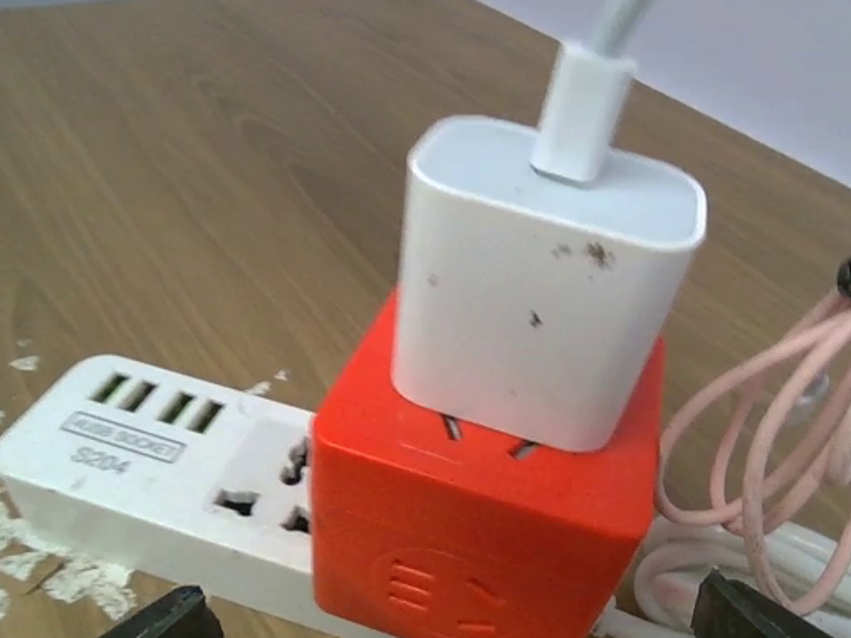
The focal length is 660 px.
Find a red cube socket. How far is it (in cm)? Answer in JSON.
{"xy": [480, 514], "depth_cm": 11.1}
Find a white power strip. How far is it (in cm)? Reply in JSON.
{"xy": [150, 454], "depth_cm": 17.6}
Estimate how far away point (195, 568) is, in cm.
17.4
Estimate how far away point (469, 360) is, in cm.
10.6
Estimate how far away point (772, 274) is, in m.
0.328
